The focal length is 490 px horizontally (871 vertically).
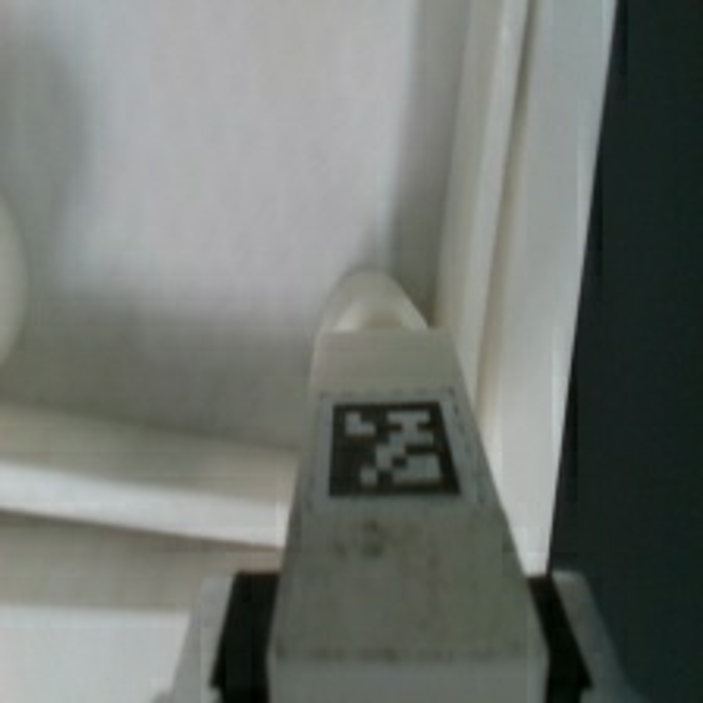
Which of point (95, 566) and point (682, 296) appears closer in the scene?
point (95, 566)

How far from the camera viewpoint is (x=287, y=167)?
0.483 feet

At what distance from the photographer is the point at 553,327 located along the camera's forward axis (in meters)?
0.14

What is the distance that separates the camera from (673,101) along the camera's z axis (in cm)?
16.4

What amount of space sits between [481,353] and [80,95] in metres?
0.12

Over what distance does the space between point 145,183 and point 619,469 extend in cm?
16.5

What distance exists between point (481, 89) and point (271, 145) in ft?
0.20

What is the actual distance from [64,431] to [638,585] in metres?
0.20

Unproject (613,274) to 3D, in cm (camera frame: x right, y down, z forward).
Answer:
(8.6, -1.3, 16.7)

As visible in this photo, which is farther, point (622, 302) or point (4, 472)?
point (622, 302)

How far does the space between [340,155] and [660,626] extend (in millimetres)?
155

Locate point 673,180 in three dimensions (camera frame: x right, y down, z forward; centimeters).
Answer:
(10.6, -3.1, 16.7)

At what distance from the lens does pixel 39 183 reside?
0.456 ft

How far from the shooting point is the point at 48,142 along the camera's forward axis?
0.14 metres

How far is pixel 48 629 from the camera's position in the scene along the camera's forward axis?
0.13m

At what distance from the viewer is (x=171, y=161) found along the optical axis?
143 mm

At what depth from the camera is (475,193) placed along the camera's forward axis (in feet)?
0.44

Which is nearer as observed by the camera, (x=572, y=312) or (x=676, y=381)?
(x=572, y=312)

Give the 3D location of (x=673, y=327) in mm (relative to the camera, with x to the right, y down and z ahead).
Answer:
(110, -4, 173)

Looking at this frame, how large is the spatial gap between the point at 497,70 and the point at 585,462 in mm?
90

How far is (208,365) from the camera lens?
0.496 ft
